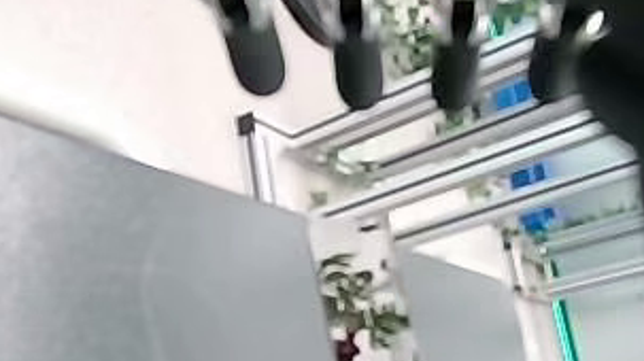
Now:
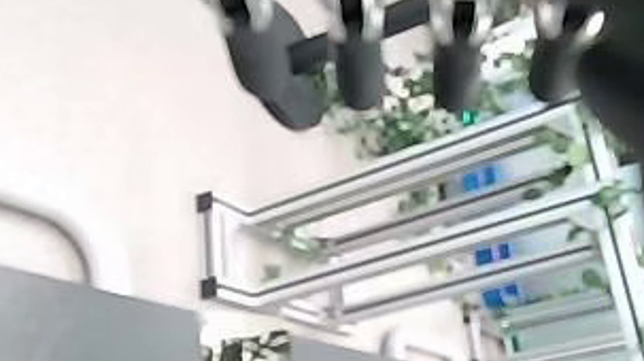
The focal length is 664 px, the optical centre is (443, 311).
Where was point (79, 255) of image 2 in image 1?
hidden
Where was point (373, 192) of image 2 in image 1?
[409, 112]
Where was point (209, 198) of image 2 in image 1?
[250, 120]
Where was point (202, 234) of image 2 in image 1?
[247, 158]
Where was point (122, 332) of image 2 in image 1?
[228, 237]
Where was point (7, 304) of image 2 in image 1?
[106, 200]
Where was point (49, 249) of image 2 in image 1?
hidden
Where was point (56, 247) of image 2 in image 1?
hidden
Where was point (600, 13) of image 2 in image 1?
on the gripper
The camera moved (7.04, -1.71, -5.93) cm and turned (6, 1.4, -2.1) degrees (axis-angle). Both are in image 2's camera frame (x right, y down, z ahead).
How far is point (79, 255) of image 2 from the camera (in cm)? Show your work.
In image 1: hidden, so can't triangulate
Estimated depth: about 93.1 cm
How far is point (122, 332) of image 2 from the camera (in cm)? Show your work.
In image 1: (228, 237)
Lens distortion: small
With the camera's turn undone = (228, 237) rotated by (-6, -1.4, 2.1) degrees = (213, 298)
Shift in x = 213 - 122 = 91 px
Pixels from centre = 213 - 443 = -230 px
Depth = (focal length * move right - pixels from centre * move ahead) / shift = (664 * 7.04 - (-230) * (-5.93)) / 91 = (4674.56 - 1363.9) / 91 = 3310.66 / 91 = 36.4 cm
